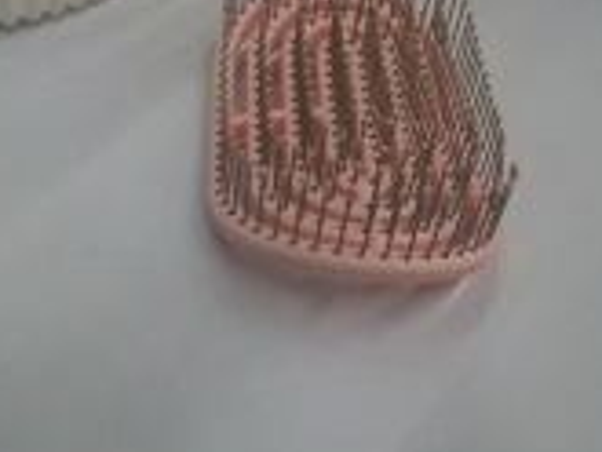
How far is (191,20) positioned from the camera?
0.840 feet

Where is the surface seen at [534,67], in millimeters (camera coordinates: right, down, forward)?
(74, -50, 264)

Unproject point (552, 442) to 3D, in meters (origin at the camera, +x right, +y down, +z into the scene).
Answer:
(0.053, 0.046, 0.168)

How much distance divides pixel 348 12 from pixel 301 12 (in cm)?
1.5

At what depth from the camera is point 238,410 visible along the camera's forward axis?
16.3cm

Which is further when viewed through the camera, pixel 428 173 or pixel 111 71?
pixel 111 71

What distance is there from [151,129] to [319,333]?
78mm

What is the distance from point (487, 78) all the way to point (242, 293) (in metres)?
0.12

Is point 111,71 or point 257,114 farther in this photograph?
point 111,71

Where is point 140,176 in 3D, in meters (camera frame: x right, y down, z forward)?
(-0.042, -0.012, 0.205)

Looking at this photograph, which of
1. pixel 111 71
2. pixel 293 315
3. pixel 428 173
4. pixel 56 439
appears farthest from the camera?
pixel 111 71

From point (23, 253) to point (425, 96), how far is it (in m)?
0.12

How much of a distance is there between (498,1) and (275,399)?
0.602 feet

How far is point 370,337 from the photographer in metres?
0.18

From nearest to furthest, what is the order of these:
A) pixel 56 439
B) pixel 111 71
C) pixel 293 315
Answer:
pixel 56 439 → pixel 293 315 → pixel 111 71

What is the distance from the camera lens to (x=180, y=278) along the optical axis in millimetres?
184

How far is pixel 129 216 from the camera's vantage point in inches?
7.69

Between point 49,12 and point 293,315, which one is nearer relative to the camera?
point 293,315

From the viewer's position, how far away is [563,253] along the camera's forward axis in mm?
208

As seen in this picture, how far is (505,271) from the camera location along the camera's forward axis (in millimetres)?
200

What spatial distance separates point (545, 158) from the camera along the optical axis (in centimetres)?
23.3

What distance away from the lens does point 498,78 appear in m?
0.26

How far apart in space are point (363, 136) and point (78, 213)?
74 mm
